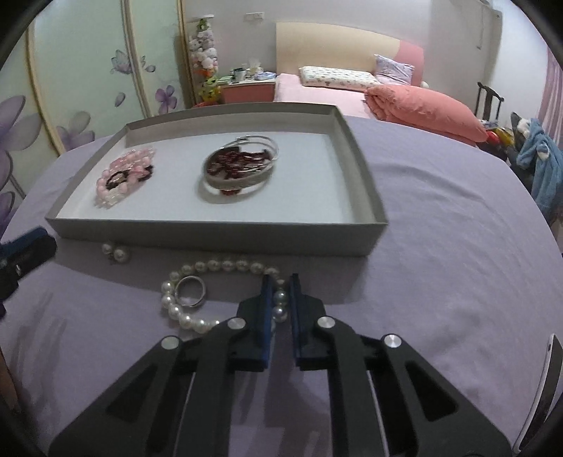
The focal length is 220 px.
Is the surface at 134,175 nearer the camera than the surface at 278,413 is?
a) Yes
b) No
b)
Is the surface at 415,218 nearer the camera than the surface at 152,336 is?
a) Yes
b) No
b)
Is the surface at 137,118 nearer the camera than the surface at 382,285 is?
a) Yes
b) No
b)
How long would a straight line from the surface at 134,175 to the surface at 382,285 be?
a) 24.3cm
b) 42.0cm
a)
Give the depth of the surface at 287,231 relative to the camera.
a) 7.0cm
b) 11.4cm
b)
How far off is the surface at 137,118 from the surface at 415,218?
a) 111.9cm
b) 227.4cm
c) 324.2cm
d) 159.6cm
d)
